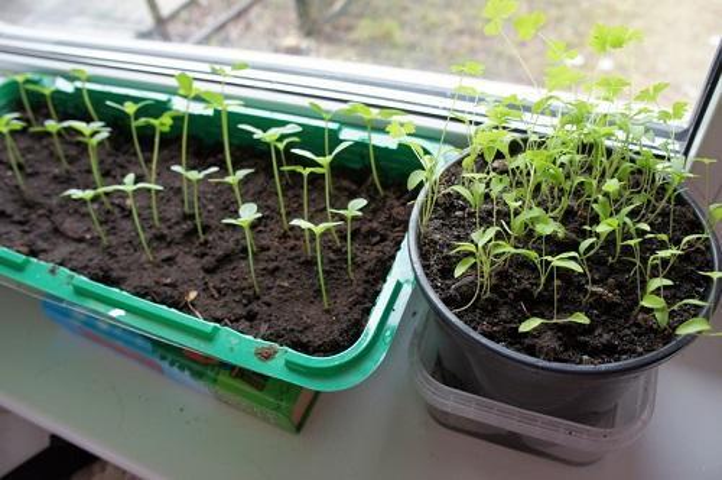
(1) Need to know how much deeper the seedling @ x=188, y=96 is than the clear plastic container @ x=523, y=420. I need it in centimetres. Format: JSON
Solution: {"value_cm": 9.2}
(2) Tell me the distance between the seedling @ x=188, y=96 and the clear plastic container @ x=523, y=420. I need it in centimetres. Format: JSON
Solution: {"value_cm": 26.8}
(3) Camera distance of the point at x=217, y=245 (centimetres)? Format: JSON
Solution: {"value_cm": 49.8}
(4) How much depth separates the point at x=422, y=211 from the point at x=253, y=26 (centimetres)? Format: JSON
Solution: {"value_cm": 22.2}
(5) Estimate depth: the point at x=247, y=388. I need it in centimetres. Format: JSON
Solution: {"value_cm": 45.3}
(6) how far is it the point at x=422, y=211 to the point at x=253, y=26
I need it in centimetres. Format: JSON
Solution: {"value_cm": 29.2}
